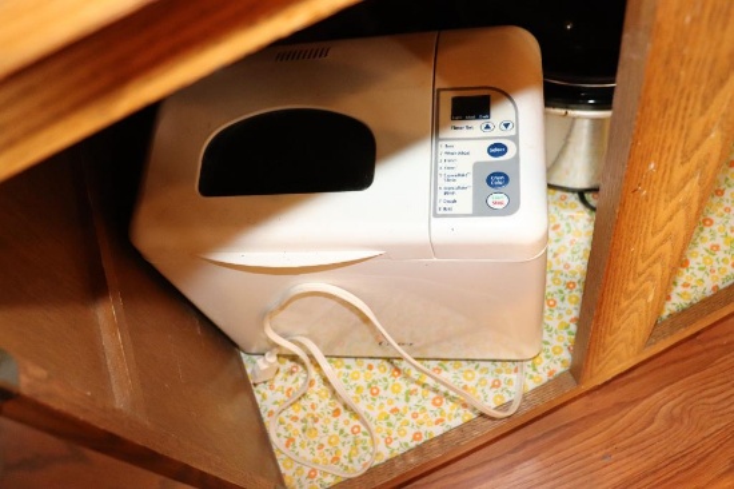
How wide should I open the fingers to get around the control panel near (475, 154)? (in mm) 72 millimetres
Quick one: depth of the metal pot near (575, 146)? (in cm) 117.0 centimetres
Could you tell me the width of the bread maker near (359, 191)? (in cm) 36.3 centimetres
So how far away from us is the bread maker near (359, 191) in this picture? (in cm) 93.0 centimetres
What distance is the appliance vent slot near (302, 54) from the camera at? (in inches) 39.8 inches
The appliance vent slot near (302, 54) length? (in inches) 2.1 inches
